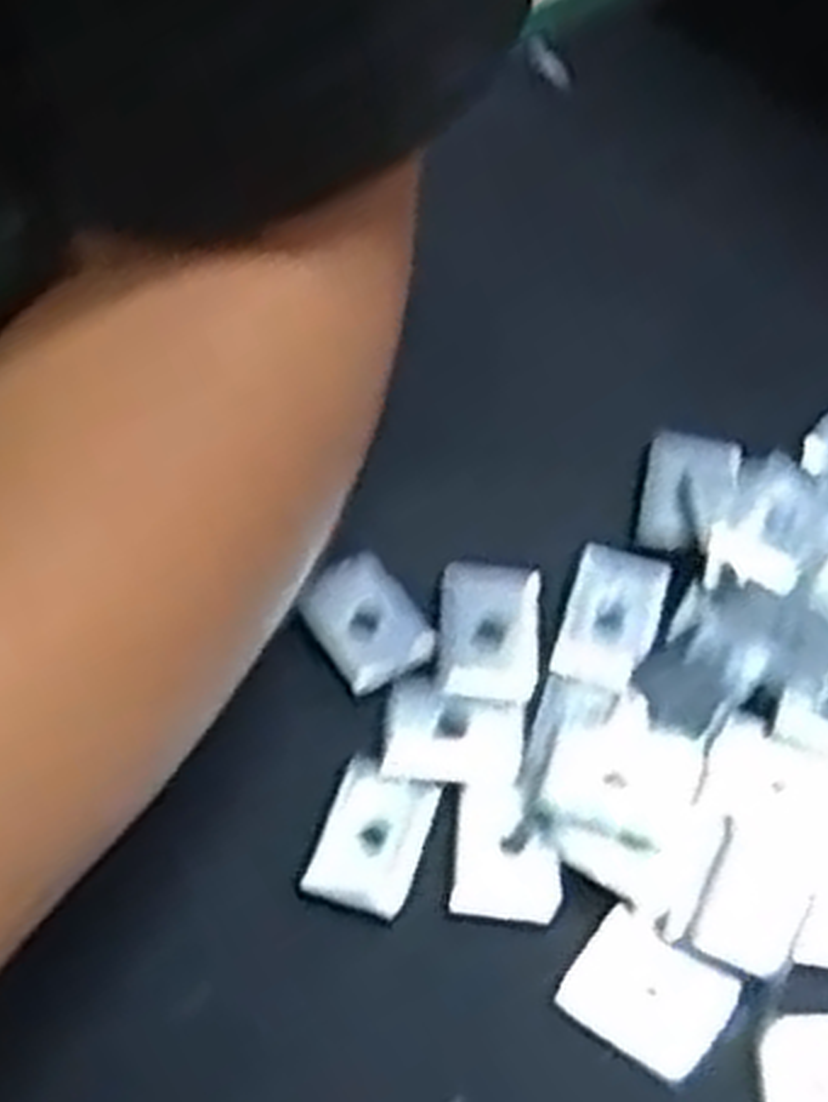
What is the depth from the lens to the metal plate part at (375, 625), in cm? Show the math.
Edges: (326, 567), (404, 677)
True size across the line of sight ≈ 2.8 cm
Size in pixels = √((404 − 326)² + (677 − 567)²) = 135 px
Focal length ≈ 1660 px
Distance = focal length × true size ÷ size in pixels = 1660 × 2.8 ÷ 135 = 34.4 cm
